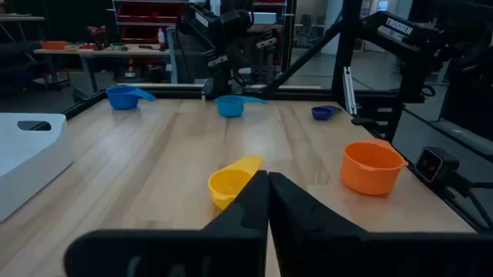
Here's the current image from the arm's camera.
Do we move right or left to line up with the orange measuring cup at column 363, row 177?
right
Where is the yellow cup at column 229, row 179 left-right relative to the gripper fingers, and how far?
left: 1.5 inches
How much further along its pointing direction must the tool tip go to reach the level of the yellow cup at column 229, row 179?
9.0 inches
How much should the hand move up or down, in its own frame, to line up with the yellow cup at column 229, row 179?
down: 4.9 inches
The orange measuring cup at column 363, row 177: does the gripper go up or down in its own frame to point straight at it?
down
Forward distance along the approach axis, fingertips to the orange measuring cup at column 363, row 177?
8.8 inches
